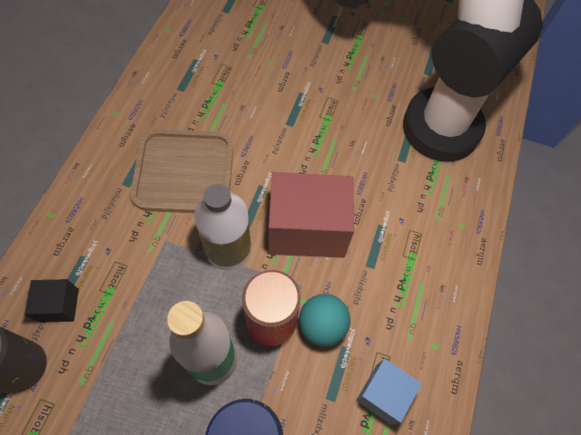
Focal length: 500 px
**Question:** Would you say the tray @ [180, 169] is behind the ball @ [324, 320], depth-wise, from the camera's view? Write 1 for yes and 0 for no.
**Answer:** 1

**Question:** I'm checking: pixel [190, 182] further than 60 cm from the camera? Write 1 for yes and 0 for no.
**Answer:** 1

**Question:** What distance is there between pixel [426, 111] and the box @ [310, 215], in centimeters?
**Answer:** 28.4 cm.

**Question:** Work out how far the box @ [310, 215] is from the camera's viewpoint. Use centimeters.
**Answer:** 63.9 cm.

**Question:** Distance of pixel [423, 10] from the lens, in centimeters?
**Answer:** 93.2 cm.

